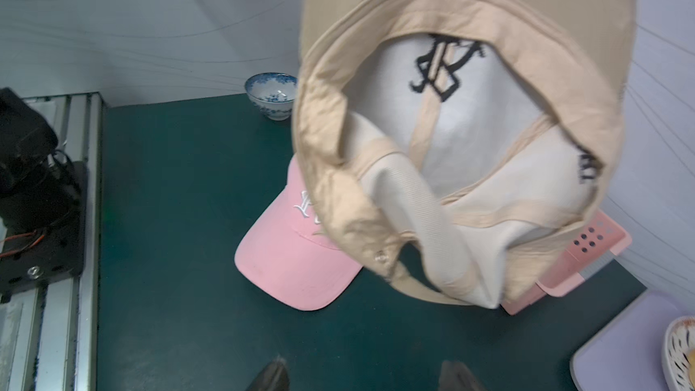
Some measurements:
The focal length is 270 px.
Query: With two side-by-side cameras at this spot, which would have the smaller pixel offset between views: the pink cap near (293, 246) or the baseball cap near (457, 133)?
Result: the pink cap
Query: Which way do you tap the baseball cap near (457, 133), right or left in this view, to close the gap between it and the pink cap near (293, 246)?
Result: left
Query: If the picture were mirrored horizontally, on which side of the baseball cap near (457, 133) would the pink cap near (293, 246) show up, right or left?
Result: right
Query: Cropping in from just one edge, from which edge, top or bottom, would the baseball cap near (457, 133) survive longer than the pink cap near (293, 246)?
Result: bottom
